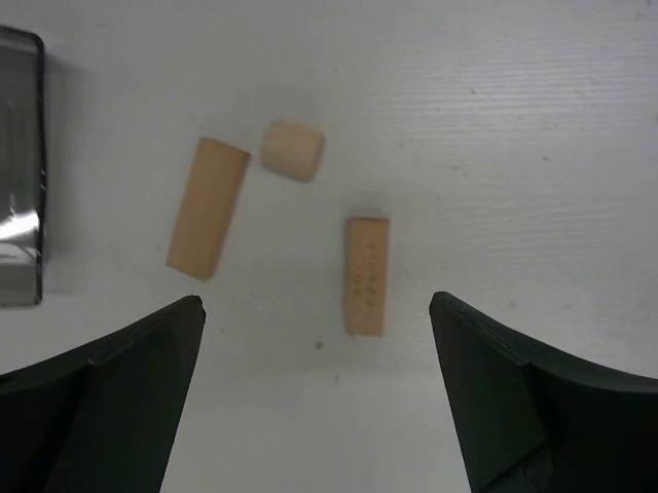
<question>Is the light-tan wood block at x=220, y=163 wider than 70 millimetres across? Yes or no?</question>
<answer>no</answer>
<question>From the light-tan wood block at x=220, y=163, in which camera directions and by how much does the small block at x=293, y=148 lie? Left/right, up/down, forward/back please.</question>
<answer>right 46 millimetres, then up 7 millimetres, then back 10 millimetres</answer>
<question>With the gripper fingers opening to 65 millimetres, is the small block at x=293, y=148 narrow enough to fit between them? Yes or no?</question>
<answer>yes</answer>
